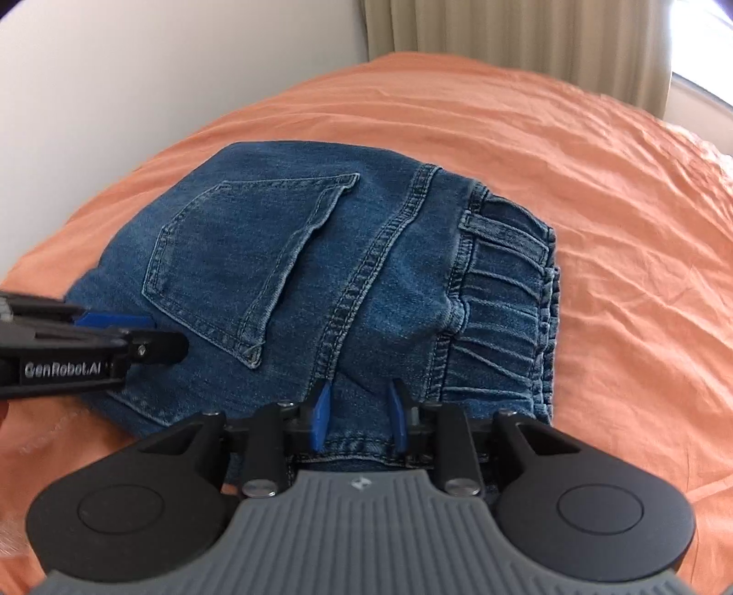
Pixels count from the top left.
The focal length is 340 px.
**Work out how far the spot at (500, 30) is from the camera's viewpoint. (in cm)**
About 91.9 cm

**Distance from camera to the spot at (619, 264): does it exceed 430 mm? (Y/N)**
N

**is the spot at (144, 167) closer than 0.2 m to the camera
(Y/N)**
N

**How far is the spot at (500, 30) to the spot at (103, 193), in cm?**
About 139.3 cm

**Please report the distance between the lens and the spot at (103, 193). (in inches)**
About 11.7 in

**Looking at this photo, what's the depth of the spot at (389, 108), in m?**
About 0.360 m

